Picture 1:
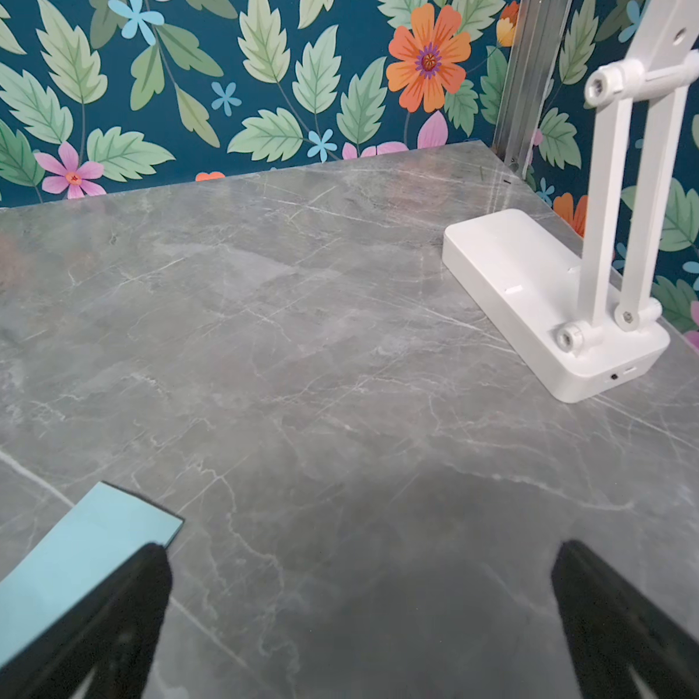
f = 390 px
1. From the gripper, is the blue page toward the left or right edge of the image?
left
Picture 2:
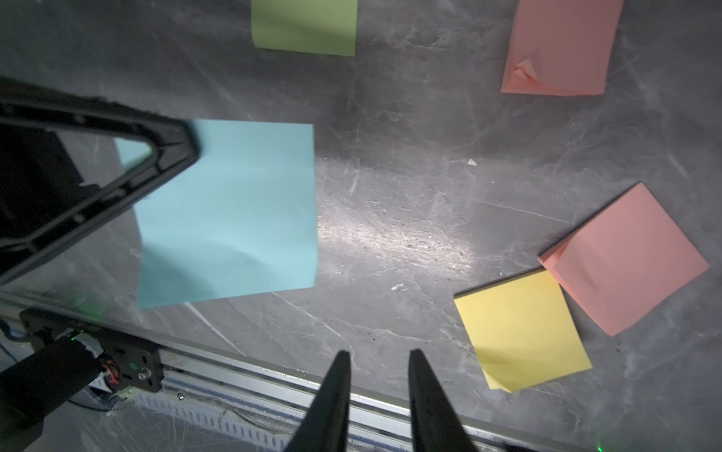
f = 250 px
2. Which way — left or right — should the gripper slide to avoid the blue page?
right
